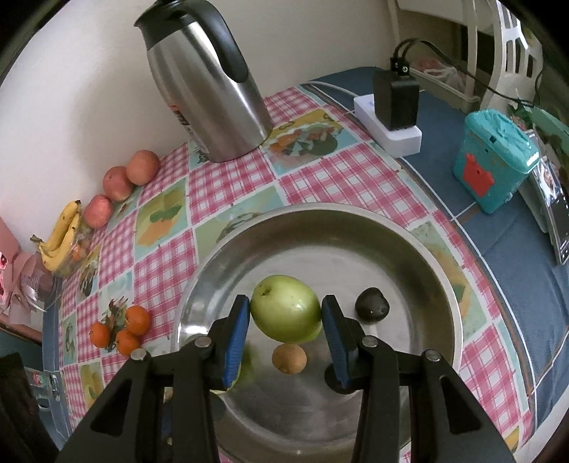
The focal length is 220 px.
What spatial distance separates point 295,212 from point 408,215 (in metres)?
0.111

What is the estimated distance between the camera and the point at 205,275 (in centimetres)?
19.3

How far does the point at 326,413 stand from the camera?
13.5 cm

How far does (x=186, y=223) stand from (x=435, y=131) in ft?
1.219

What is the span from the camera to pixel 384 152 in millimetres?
227

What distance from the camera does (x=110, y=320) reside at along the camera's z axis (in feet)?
0.819

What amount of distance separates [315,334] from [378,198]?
0.498ft

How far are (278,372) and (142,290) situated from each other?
0.213 m

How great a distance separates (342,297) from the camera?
6.93 inches

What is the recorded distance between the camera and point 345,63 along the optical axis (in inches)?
13.55

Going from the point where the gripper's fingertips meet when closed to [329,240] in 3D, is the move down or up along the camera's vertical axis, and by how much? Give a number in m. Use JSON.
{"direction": "up", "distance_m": 0.041}

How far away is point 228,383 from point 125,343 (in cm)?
22.3

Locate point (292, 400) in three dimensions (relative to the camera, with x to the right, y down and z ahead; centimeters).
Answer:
(0.7, 12.9, 14.8)

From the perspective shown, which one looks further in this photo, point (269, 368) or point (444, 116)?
point (444, 116)

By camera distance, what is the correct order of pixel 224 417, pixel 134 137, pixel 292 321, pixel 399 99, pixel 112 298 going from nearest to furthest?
pixel 292 321
pixel 224 417
pixel 399 99
pixel 112 298
pixel 134 137

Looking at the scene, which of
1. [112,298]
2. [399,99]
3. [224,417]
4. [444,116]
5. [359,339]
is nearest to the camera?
[359,339]

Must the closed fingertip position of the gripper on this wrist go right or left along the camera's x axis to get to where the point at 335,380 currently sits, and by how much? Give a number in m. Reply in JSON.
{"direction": "right", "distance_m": 0.037}

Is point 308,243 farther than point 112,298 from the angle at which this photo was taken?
No

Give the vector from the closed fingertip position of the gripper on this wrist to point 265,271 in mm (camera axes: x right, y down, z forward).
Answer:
(-18, -12, 76)

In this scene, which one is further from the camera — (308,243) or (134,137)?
(134,137)

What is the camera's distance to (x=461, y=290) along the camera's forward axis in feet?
0.463

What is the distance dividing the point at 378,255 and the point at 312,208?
69mm

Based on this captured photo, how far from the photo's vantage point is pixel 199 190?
29.2 cm

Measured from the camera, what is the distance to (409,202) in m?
0.192

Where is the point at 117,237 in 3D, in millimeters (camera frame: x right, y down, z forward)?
(-312, -14, 324)

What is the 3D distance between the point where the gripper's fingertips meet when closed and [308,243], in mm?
82

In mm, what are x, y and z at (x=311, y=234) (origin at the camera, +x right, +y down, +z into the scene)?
(25, -9, 196)
